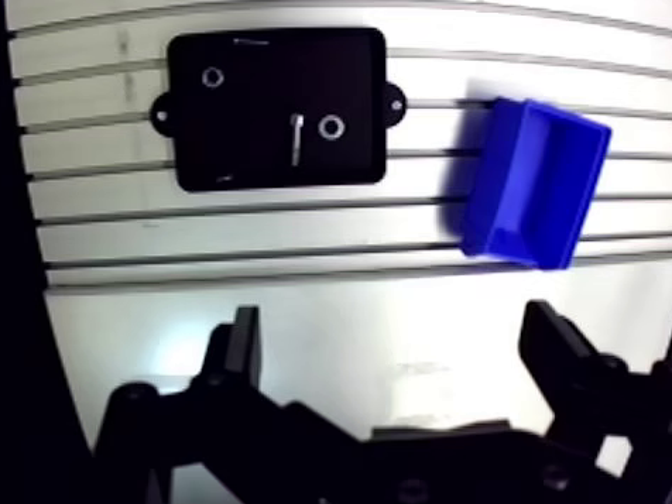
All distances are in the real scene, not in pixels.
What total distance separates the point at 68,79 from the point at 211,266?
241mm

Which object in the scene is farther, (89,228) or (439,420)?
(439,420)

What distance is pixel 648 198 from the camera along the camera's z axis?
586 millimetres

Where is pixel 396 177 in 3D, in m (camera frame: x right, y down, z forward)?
(0.060, -0.075, 0.539)

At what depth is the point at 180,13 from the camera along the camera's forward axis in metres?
0.456

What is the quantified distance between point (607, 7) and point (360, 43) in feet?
0.925

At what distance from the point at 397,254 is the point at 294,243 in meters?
0.110

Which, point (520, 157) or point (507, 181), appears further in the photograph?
point (520, 157)

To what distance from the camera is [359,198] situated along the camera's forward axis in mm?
544

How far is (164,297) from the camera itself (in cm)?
54.5

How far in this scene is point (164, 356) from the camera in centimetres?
57.0

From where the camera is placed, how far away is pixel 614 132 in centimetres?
54.4

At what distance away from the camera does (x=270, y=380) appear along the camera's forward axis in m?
0.603

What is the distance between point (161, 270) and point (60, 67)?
236 millimetres

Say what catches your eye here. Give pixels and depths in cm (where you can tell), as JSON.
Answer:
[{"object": "ring-shaped nut", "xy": [332, 129]}, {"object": "black tray", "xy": [273, 68], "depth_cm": 47.9}, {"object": "blue bin", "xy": [534, 182], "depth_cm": 55.6}, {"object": "slim silver bolt", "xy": [295, 137], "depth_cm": 50.0}]

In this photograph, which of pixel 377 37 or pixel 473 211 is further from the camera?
pixel 473 211

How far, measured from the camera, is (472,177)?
548mm

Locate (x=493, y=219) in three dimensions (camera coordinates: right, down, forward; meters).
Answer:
(0.146, -0.030, 0.488)
